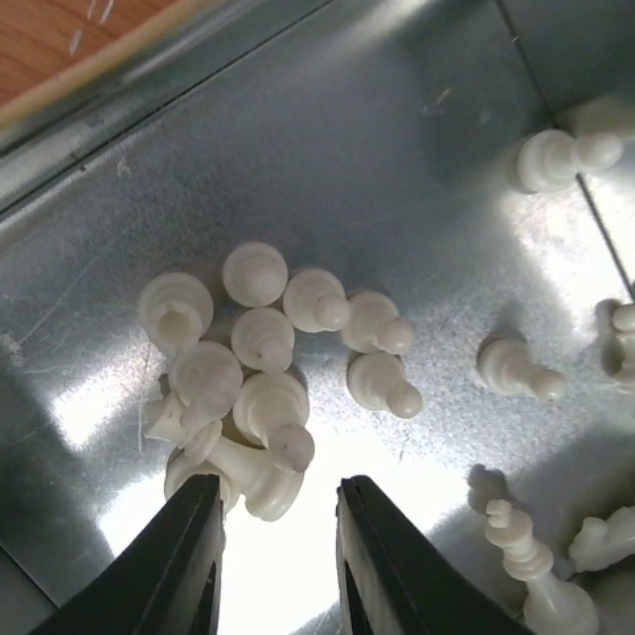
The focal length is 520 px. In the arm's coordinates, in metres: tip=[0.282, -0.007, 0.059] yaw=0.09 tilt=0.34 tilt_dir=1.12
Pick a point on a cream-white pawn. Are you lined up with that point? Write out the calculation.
Cream-white pawn: pixel (273, 406)
Where the gripper would land: (258, 446)
Error right in the picture ≈ 0.004 m
Error up in the picture ≈ 0.008 m
Picture right, in the arm's axes = (cos(yaw), sin(yaw)) = (cos(0.09), sin(0.09)) = (0.996, 0.090)
Picture up, in the arm's axes = (-sin(yaw), cos(yaw)) = (-0.090, 0.996)
Move = error right × picture right + error up × picture up = 0.004 × (0.996, 0.090) + 0.008 × (-0.090, 0.996) = (0.003, 0.008) m
New position = tip + move = (0.282, -0.007) + (0.003, 0.008) = (0.285, 0.001) m
Length of the move = √(0.003² + 0.008²) = 0.009 m
Lined up (within 0.02 m)? 0.009 < 0.02, so yes
